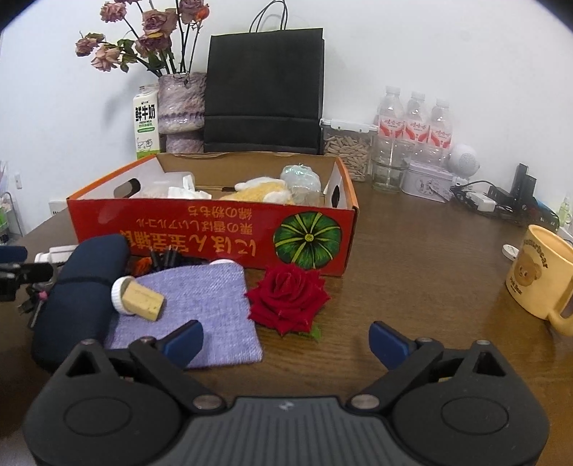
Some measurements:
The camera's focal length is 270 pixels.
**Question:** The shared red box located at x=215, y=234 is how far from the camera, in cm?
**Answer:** 24.3 centimeters

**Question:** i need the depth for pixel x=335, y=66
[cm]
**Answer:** 54.8 centimeters

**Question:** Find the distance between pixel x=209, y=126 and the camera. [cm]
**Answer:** 55.9 centimeters

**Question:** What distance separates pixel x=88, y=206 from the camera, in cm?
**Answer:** 24.2 centimeters

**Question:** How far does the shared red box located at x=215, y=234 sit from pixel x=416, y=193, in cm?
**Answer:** 43.8 centimeters

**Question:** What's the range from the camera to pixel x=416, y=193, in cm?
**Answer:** 51.1 centimeters

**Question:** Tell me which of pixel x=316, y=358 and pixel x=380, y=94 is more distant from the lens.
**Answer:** Pixel x=380, y=94

